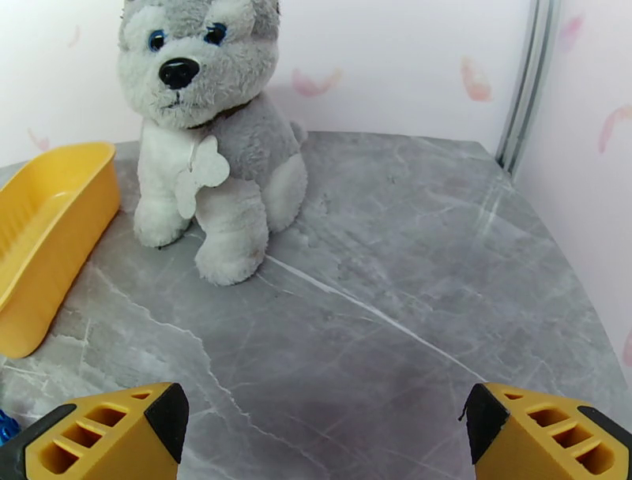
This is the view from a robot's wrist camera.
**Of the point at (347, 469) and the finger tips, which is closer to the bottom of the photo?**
the point at (347, 469)

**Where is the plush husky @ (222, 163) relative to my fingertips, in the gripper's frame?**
left: 6.1 cm, up: 4.1 cm, forward: 12.8 cm

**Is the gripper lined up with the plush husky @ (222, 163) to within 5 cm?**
no

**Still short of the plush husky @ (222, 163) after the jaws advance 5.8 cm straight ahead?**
yes

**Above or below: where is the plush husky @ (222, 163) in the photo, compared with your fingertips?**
above

